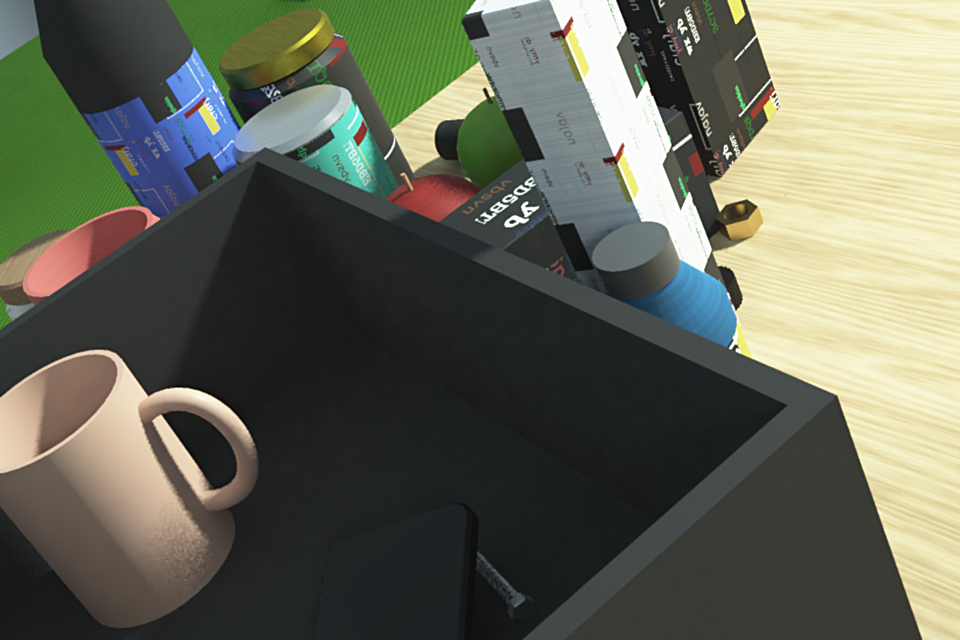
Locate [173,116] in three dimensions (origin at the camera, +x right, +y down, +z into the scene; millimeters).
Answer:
(-173, -115, 759)

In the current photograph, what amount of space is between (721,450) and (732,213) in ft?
0.875

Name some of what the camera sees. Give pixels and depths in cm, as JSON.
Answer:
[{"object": "nut", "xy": [739, 220], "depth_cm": 66.6}, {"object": "mug", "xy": [117, 486], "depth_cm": 58.3}]

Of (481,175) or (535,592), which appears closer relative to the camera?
(535,592)

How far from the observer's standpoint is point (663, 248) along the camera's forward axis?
0.483 meters

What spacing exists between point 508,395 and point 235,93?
32.0 centimetres

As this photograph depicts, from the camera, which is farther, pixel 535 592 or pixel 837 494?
pixel 535 592

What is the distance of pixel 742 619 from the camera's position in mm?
378

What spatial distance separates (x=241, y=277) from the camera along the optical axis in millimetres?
697

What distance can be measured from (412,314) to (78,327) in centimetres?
16.8

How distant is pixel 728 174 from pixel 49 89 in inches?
157.74

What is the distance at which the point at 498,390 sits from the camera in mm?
596

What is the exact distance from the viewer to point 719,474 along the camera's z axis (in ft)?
1.205

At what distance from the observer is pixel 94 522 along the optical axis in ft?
1.917

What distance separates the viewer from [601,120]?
0.509 meters

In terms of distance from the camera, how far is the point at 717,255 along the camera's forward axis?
0.668 metres

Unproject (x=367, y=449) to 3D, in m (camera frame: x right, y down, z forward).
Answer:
(-0.055, 0.063, 0.654)

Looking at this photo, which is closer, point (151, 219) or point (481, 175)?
point (151, 219)
